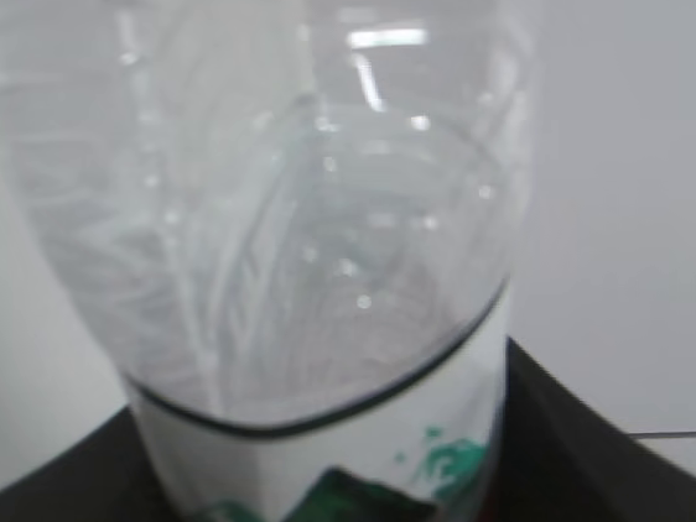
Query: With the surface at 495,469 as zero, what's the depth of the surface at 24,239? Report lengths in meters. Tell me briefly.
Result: Something like 0.171 meters.
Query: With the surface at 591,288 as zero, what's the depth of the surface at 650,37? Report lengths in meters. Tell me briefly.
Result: Something like -0.048 meters.
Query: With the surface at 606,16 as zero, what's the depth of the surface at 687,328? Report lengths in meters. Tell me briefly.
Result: Something like 0.056 meters.
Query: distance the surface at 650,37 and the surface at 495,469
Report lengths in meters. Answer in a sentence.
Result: I'd say 0.288 meters.
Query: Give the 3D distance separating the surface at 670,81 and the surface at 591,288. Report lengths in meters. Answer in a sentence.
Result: The distance is about 0.121 meters.
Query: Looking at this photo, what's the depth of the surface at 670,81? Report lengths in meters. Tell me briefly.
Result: 0.316 meters or so.
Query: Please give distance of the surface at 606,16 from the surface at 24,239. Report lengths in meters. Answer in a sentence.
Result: It's about 0.300 meters.
